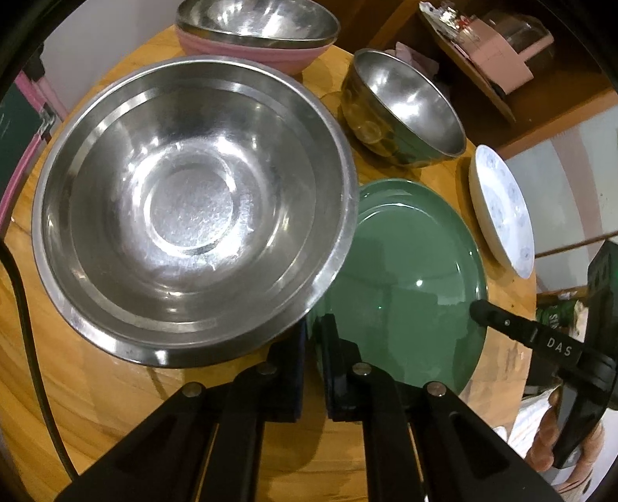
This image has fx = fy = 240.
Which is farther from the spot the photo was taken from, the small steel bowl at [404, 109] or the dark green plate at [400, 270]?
the small steel bowl
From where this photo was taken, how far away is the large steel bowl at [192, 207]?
107 mm
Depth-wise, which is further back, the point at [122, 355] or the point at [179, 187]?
the point at [179, 187]
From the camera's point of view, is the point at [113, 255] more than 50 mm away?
yes
